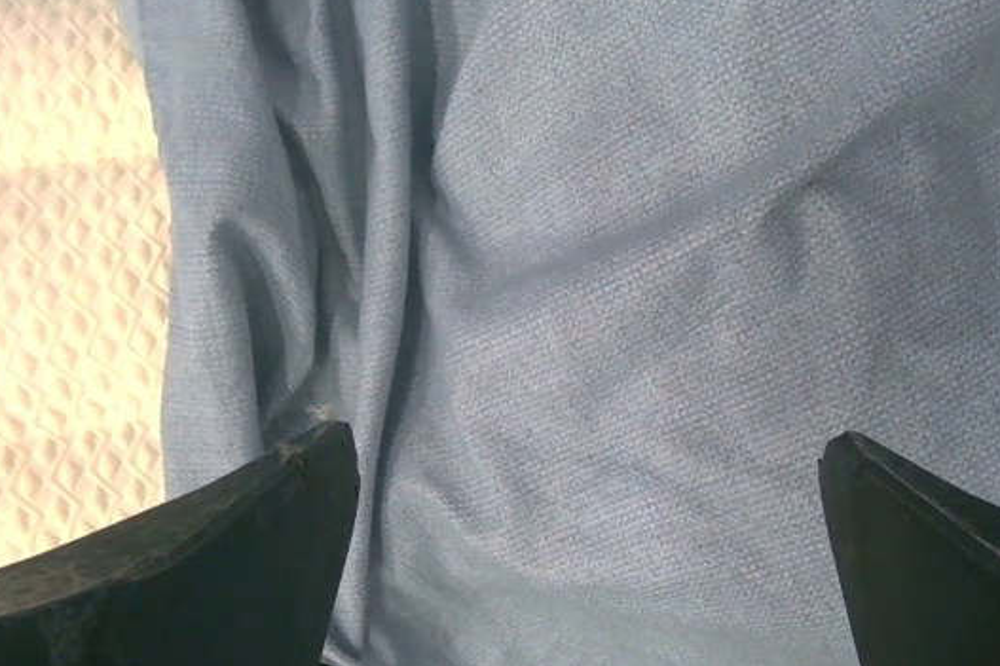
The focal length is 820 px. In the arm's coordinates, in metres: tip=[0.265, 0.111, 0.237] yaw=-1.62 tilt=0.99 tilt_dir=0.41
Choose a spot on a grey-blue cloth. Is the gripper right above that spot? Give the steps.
Grey-blue cloth: at (638, 215)
Going straight down, the gripper lands at: (837, 394)
Offset right in the picture ≈ -0.067 m
Offset up in the picture ≈ 0.061 m
Picture right, in the arm's axes = (cos(yaw), sin(yaw)) = (cos(-1.62), sin(-1.62)) = (-0.049, -0.999)
Picture up, in the arm's axes = (-sin(yaw), cos(yaw)) = (0.999, -0.049)
Move = offset right × picture right + offset up × picture up = -0.067 × (-0.049, -0.999) + 0.061 × (0.999, -0.049) = (0.064, 0.064) m
Goal = tip + move = (0.265, 0.111) + (0.064, 0.064) = (0.329, 0.175) m
Length of the move = √(0.064² + 0.064²) = 0.091 m
Lined up (within 0.02 m)? 0.091 ≥ 0.02, so no
